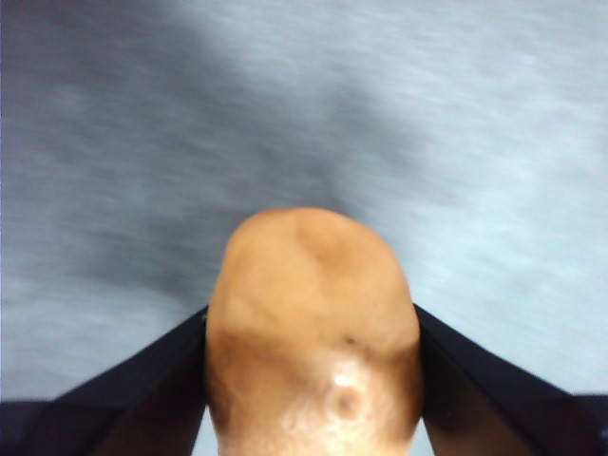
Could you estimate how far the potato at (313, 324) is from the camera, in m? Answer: 0.088 m
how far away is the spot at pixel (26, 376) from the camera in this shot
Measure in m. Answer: 0.144 m
